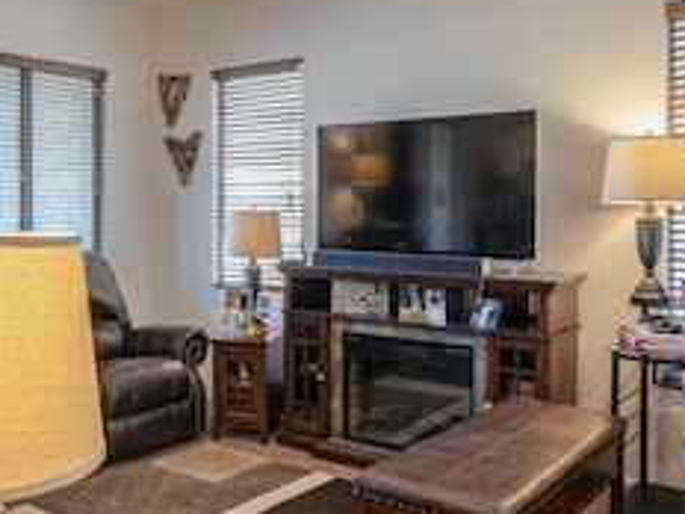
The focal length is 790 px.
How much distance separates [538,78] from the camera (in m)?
4.26

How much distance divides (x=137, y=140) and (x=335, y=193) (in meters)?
1.84

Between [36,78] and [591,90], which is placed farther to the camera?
[36,78]

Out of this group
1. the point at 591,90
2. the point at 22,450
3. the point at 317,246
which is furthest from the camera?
the point at 317,246

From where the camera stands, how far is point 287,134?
5164mm

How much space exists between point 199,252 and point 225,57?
1387 mm

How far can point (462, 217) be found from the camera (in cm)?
436

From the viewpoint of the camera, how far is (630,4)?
3.99 metres

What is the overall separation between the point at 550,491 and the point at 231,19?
383cm

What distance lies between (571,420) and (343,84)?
2506 millimetres

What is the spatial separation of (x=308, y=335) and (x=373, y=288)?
48 centimetres

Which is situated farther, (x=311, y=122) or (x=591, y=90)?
(x=311, y=122)

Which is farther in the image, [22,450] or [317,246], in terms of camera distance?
[317,246]

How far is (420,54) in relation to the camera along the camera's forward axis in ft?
15.1

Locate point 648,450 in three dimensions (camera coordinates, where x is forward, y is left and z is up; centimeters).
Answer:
(407, -141, -90)

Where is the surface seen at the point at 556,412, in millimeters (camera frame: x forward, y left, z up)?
(3364, -822, -608)

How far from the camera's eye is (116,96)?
5533mm

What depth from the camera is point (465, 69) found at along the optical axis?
4.47 metres

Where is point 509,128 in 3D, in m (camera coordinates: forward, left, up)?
(4.21, -0.82, 0.67)

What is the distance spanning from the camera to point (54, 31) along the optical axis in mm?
5031

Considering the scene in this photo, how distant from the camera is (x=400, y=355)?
439 centimetres

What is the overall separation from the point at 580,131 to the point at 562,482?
79.1 inches

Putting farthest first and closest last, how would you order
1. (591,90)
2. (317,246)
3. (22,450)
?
(317,246) > (591,90) > (22,450)
